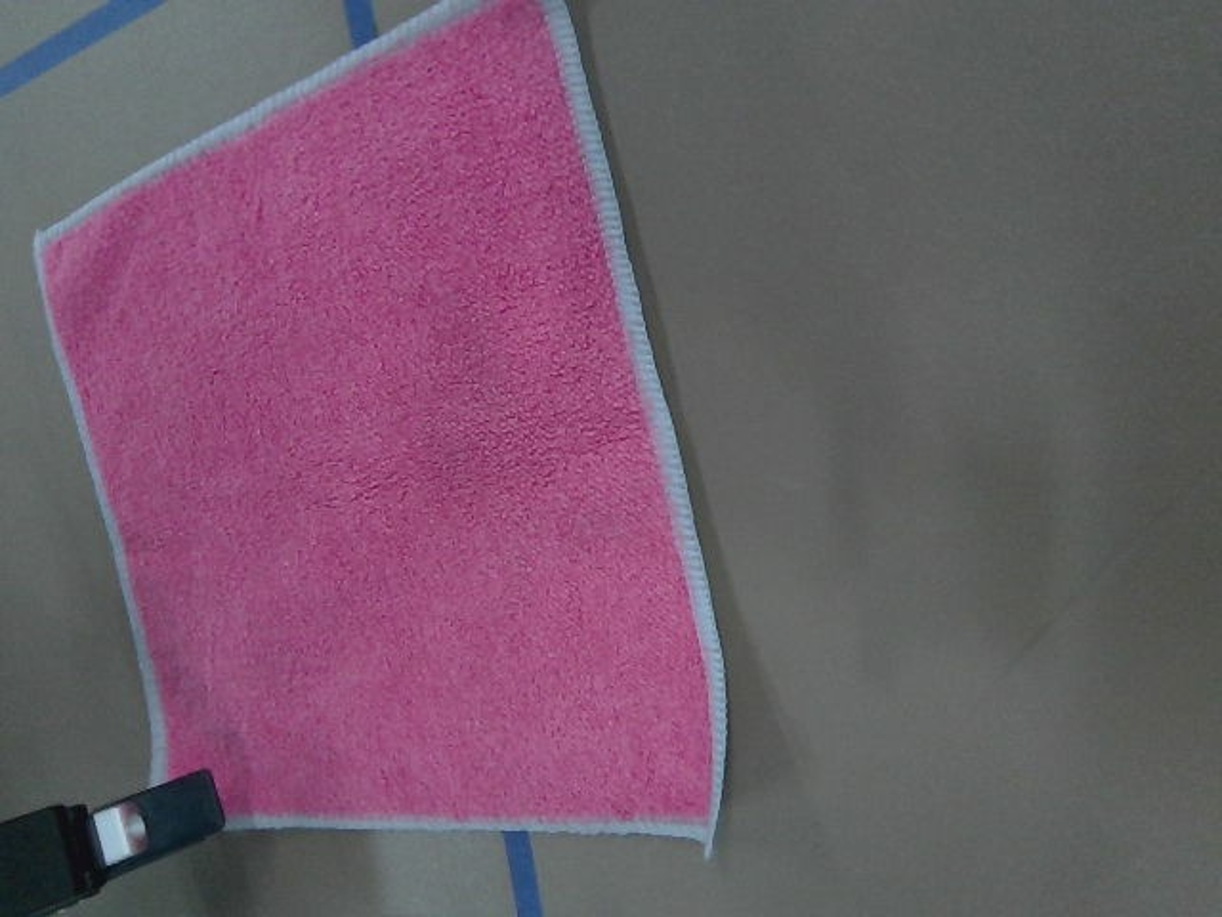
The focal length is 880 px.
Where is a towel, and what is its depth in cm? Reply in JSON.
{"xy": [350, 339], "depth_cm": 28.0}
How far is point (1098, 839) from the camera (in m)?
0.207
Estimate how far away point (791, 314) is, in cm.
22.0
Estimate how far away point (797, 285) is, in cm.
21.9
